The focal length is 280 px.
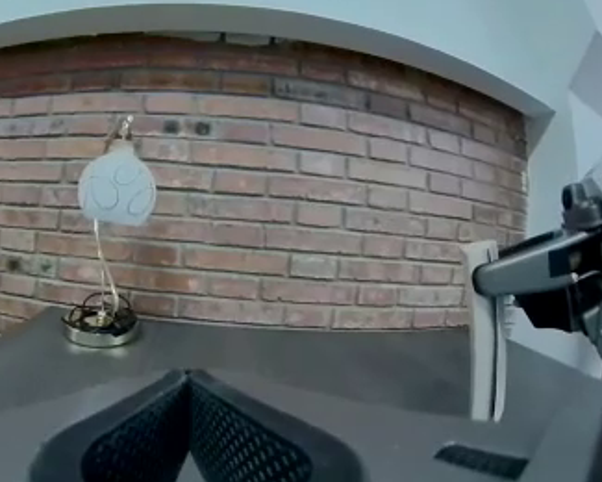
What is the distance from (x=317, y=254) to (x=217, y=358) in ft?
1.08

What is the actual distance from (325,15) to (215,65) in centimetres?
26.2

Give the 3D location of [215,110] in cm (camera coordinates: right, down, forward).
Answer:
(-17.3, -29.5, 57.2)

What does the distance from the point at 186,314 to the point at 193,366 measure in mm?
200

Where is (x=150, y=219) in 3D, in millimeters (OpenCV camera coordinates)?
(-317, -47, 540)

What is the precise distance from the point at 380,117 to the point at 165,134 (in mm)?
526

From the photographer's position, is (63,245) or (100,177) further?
(63,245)

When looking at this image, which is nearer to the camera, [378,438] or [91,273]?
[378,438]

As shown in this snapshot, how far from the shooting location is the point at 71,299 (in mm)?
485

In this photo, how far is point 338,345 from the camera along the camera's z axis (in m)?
0.60

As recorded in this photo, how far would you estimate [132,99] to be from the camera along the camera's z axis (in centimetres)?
50.6

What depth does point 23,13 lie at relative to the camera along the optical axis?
28.6 centimetres

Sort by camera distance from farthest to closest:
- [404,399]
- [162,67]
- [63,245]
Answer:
1. [162,67]
2. [63,245]
3. [404,399]

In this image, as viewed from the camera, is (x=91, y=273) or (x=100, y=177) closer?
(x=100, y=177)

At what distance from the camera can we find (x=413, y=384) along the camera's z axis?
47.2cm

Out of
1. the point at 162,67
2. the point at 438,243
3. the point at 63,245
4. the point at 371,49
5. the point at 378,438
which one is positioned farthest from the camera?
the point at 438,243

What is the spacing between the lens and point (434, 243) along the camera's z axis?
78.4 centimetres

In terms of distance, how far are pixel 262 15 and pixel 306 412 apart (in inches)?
27.33

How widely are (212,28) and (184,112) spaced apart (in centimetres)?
20.0

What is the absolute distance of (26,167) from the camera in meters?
0.42

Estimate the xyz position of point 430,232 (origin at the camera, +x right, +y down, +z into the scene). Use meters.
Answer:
(0.344, -0.021, 0.777)

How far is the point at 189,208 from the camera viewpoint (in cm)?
56.8

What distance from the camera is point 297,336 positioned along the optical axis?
616 millimetres
